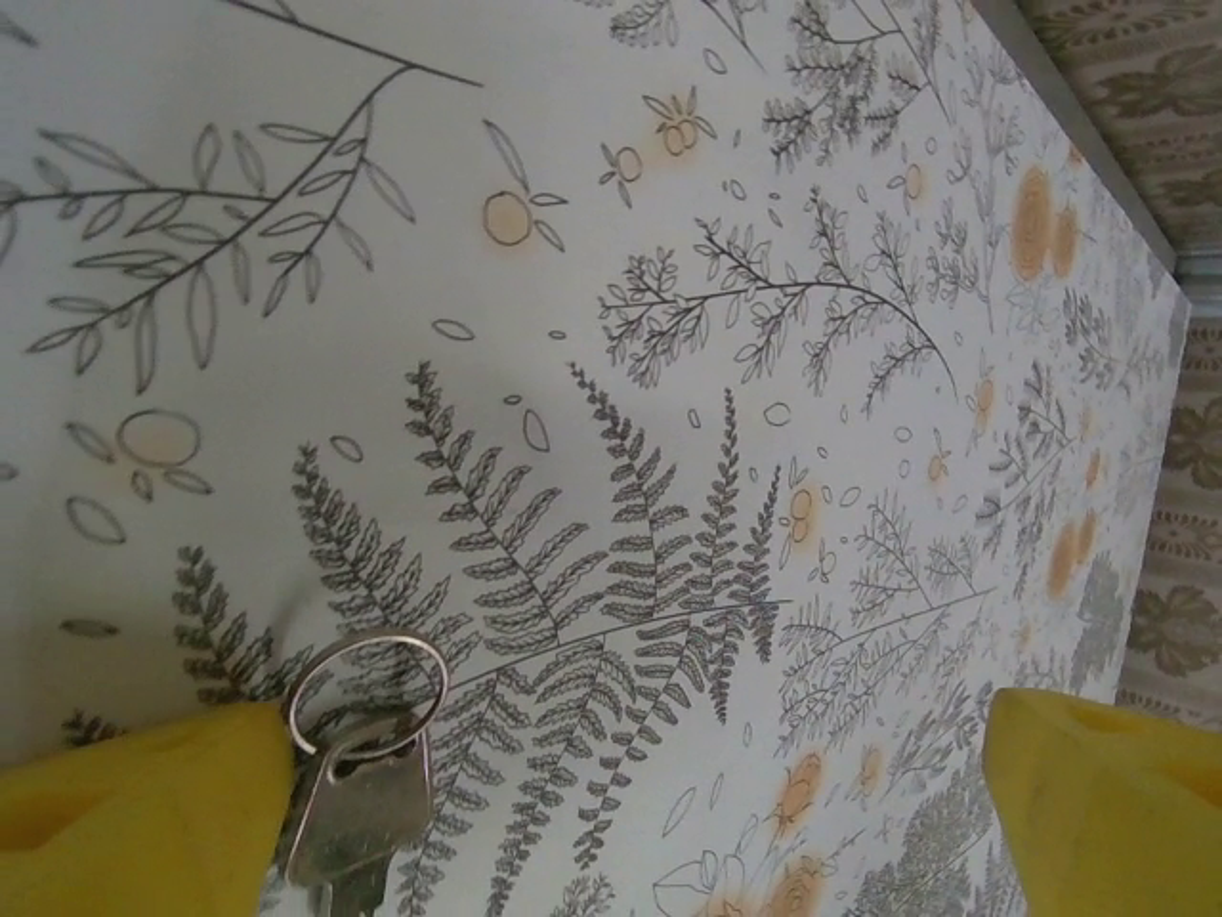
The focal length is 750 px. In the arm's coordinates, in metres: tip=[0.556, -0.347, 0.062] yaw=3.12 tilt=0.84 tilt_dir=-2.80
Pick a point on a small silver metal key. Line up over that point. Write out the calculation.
Small silver metal key: pixel (358, 812)
Spot straight below the gripper: (465, 648)
Gap right in the image ≈ -0.022 m
Gap up in the image ≈ -0.017 m
Image right, in the arm's axes = (cos(yaw), sin(yaw)) = (cos(3.12), sin(3.12)) = (-1.000, 0.022)
Image up, in the arm's axes = (-sin(yaw), cos(yaw)) = (-0.022, -1.000)
Move = gap right × image right + gap up × image up = -0.022 × (-1.000, 0.022) + (-0.017) × (-0.022, -1.000) = (0.022, 0.017) m
New position = tip + move = (0.556, -0.347) + (0.022, 0.017) = (0.578, -0.330) m
Distance to move = √(0.022² + 0.017²) = 0.028 m
Lined up already (within 0.02 m)? 0.028 ≥ 0.02, so no
